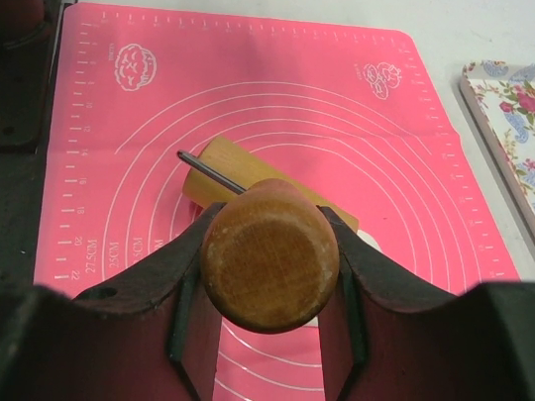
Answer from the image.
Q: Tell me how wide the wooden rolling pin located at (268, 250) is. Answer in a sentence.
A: The estimated width of the wooden rolling pin located at (268, 250) is 2.8 cm.
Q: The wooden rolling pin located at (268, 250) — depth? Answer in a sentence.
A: The z-distance from the camera to the wooden rolling pin located at (268, 250) is 8.2 cm.
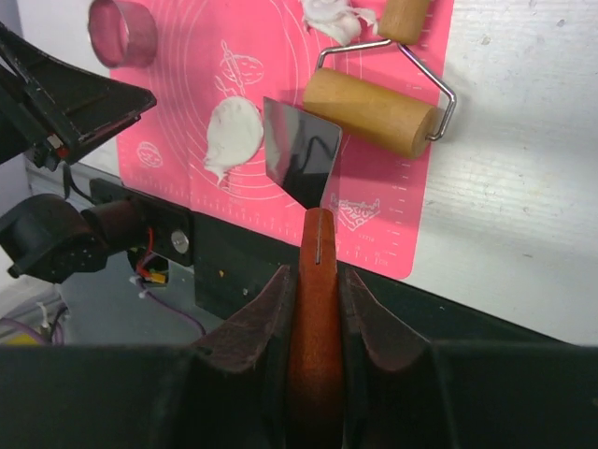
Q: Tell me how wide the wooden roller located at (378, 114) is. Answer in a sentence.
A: The estimated width of the wooden roller located at (378, 114) is 3.7 cm.
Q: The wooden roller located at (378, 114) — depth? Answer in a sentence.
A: The z-distance from the camera to the wooden roller located at (378, 114) is 27.6 cm.
